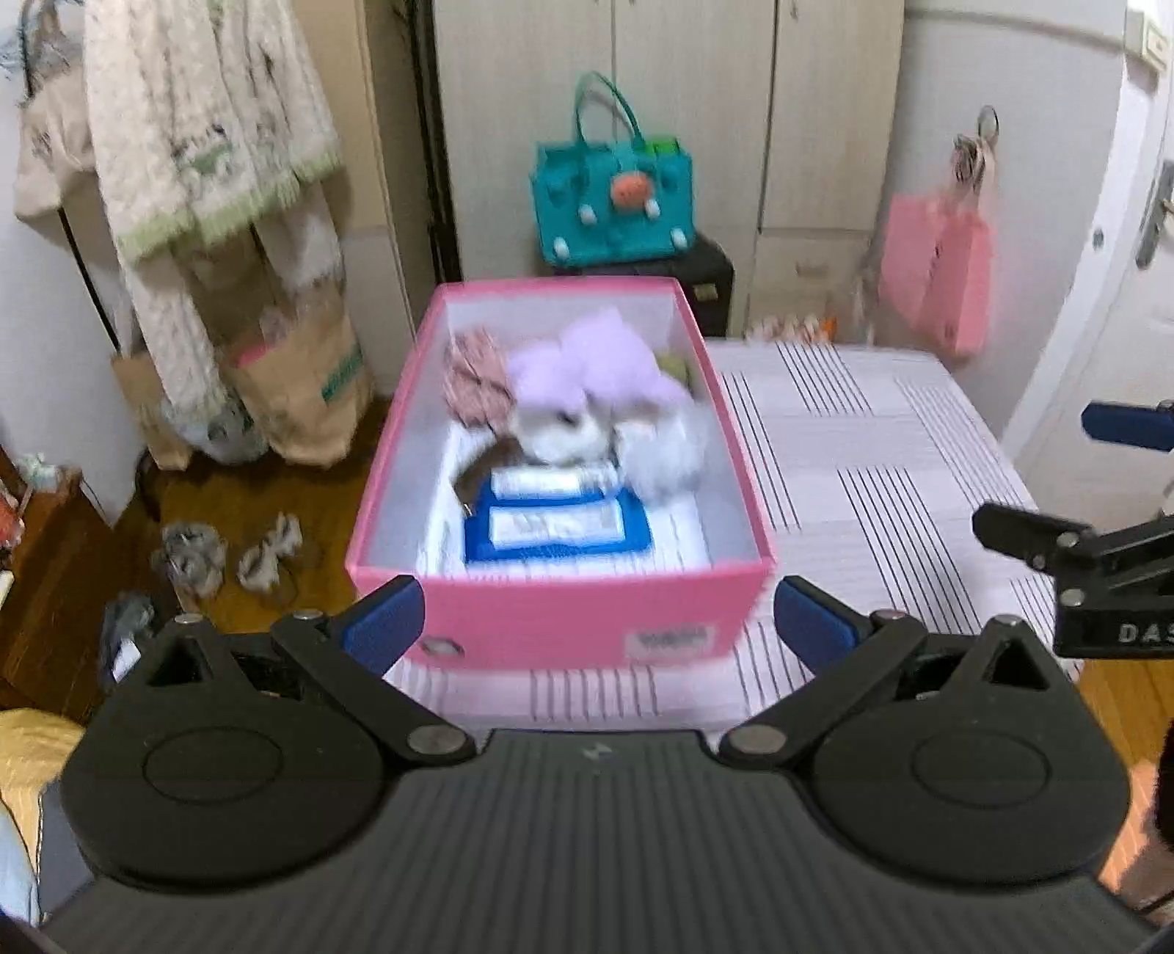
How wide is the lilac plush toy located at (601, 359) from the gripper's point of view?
I'd put it at 100 millimetres.
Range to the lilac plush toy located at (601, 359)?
The depth is 364 millimetres.
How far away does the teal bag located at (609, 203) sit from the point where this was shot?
I'd say 922 millimetres.
